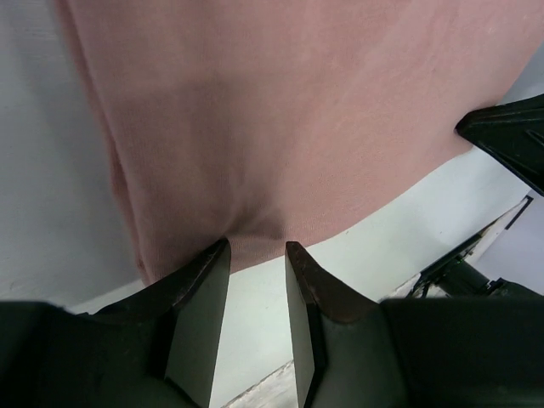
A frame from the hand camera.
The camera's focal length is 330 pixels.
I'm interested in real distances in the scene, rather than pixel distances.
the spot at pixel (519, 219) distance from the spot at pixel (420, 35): 0.760 m
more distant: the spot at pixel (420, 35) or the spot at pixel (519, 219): the spot at pixel (519, 219)
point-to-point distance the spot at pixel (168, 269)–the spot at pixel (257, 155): 0.057 m
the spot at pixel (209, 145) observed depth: 0.111 m
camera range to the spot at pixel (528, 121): 0.202 m
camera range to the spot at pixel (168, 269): 0.131 m
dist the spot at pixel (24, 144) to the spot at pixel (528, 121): 0.254 m
